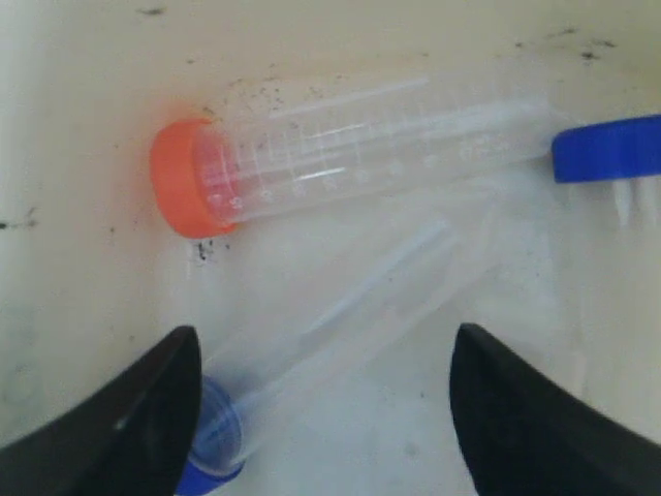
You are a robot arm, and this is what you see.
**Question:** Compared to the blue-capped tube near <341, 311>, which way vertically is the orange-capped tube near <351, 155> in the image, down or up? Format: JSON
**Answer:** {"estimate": "up"}

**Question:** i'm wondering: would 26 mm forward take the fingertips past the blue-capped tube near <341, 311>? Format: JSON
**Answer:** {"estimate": false}

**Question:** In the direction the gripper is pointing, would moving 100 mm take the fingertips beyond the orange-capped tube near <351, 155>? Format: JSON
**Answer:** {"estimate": true}

